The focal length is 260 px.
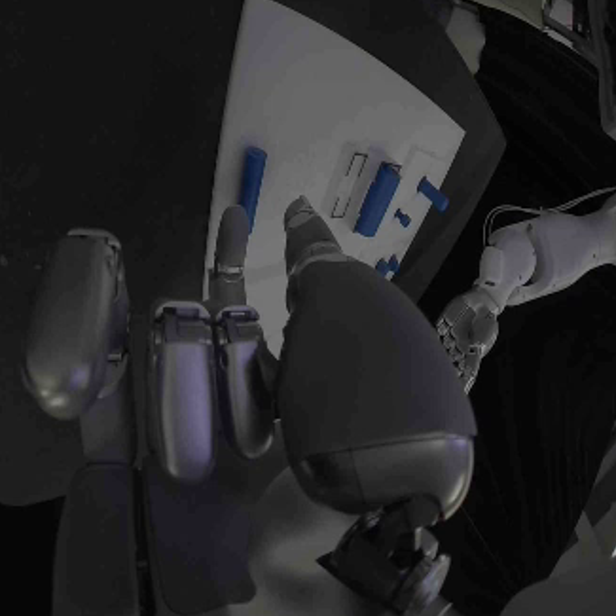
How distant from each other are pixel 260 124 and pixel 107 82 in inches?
3.74

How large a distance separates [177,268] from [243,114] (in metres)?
0.105

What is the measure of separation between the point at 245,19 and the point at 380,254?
0.317 meters

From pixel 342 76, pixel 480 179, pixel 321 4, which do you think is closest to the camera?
pixel 321 4

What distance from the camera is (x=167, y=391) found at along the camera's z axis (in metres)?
0.065

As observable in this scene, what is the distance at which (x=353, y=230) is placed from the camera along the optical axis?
0.261 m

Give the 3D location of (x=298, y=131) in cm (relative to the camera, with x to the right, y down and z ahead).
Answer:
(-0.5, -10.2, 16.7)

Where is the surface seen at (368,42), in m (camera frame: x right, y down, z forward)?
(0.053, -0.161, 0.152)

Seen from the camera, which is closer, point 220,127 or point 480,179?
point 220,127

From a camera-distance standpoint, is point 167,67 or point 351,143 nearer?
point 167,67

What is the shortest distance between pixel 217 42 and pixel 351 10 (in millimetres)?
101

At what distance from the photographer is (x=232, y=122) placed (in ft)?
0.434

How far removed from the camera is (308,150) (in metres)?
0.183

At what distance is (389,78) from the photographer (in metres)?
0.186

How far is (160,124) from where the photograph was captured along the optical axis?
10.9 cm

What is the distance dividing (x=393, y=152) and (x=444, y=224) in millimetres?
346

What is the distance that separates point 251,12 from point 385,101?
0.481 feet

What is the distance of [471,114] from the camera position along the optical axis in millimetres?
323

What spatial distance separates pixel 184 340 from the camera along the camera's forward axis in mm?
70

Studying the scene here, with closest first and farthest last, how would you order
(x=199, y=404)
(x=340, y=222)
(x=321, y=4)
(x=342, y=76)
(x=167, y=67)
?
(x=199, y=404) < (x=167, y=67) < (x=321, y=4) < (x=342, y=76) < (x=340, y=222)

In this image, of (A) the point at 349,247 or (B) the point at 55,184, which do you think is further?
(A) the point at 349,247

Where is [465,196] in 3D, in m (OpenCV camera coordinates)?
(0.379, -0.199, 0.524)

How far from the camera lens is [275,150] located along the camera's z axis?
16.5cm
